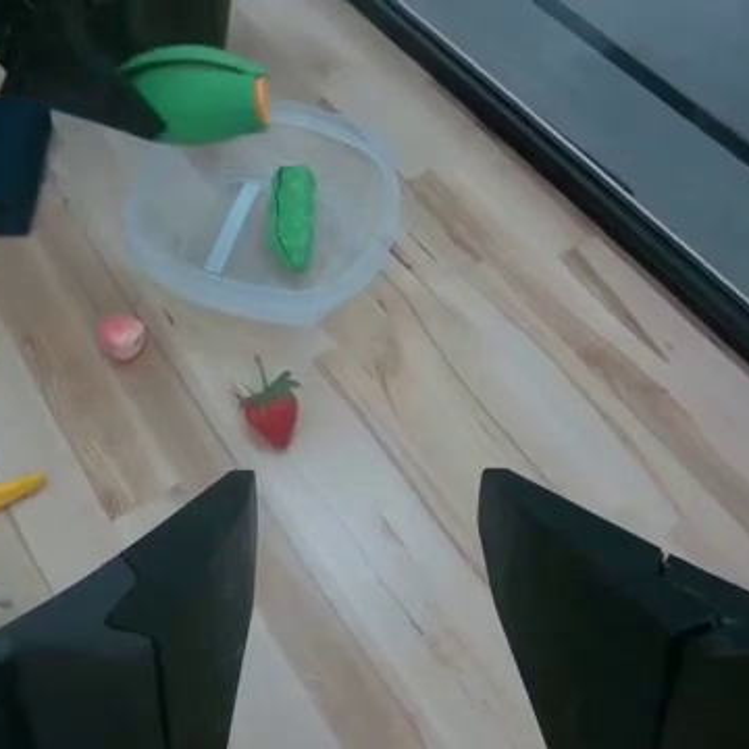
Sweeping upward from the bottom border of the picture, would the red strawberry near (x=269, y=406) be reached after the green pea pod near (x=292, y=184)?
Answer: No.
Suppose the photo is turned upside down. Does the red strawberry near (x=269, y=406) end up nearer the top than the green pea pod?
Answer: Yes.
